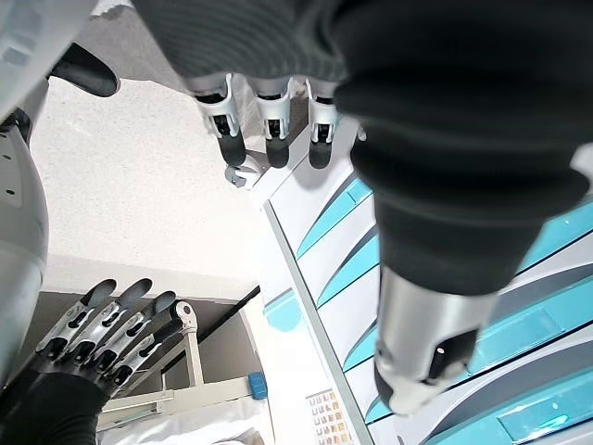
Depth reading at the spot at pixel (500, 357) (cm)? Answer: 32.8
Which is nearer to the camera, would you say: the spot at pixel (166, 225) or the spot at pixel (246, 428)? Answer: spot at pixel (166, 225)
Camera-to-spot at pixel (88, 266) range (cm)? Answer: 97.4
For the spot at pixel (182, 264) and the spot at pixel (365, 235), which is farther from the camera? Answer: spot at pixel (182, 264)
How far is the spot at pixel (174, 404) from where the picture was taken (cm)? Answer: 108.6
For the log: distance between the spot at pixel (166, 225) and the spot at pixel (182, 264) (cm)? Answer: 22.1
